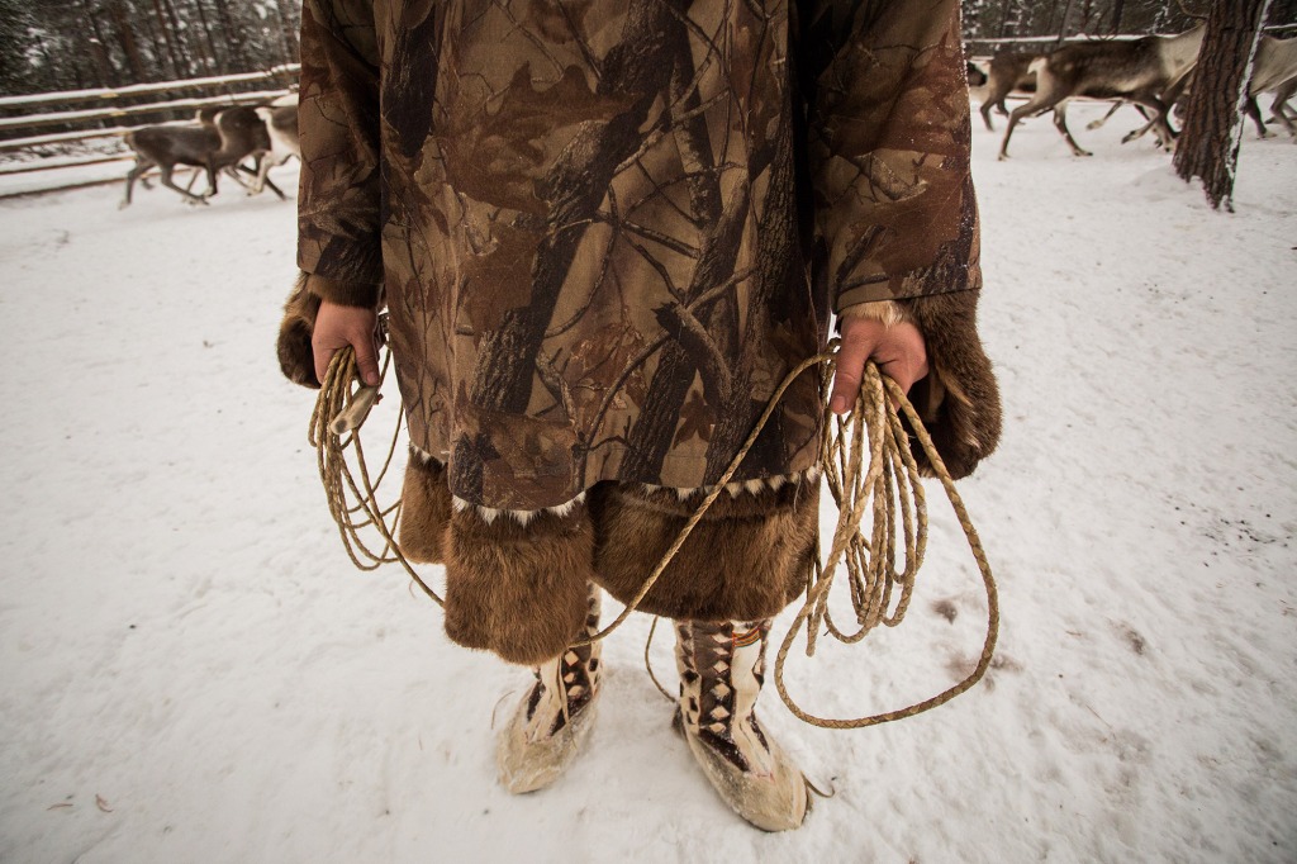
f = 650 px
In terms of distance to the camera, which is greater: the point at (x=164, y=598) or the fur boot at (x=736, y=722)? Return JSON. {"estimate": "point at (x=164, y=598)"}
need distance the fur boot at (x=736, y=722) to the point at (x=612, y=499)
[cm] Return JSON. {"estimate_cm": 48.1}
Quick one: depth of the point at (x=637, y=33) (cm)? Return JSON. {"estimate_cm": 52.7}
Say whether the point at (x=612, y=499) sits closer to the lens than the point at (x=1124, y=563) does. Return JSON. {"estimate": true}
